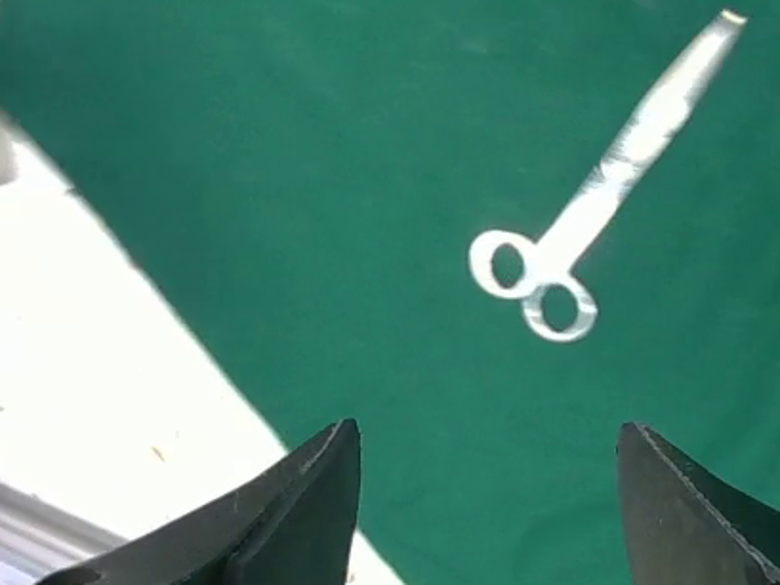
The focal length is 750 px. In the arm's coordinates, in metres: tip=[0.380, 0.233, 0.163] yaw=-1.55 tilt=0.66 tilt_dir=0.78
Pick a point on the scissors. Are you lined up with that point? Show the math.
Scissors: pixel (548, 262)
Where the gripper would land if lowered straight down: (687, 254)
Offset right in the picture ≈ -0.054 m
Offset up in the picture ≈ -0.011 m
Picture right, in the arm's axes = (cos(yaw), sin(yaw)) = (cos(-1.55), sin(-1.55)) = (0.021, -1.000)
Picture up, in the arm's axes = (-sin(yaw), cos(yaw)) = (1.000, 0.021)
Move = offset right · picture right + offset up · picture up = -0.054 · (0.021, -1.000) + (-0.011) · (1.000, 0.021) = (-0.012, 0.054) m
Goal = tip + move = (0.380, 0.233) + (-0.012, 0.054) = (0.368, 0.287) m
Length of the move = √((-0.012)² + 0.054²) = 0.055 m
Lined up (within 0.02 m)? 0.055 ≥ 0.02, so no
